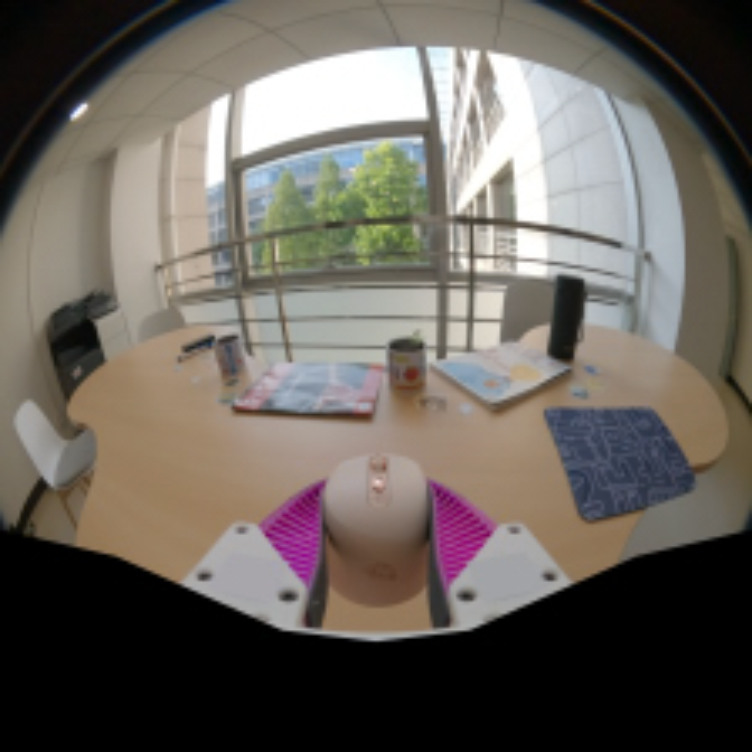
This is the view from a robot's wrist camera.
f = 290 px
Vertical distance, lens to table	11.3 in
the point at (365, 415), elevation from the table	0.0 in
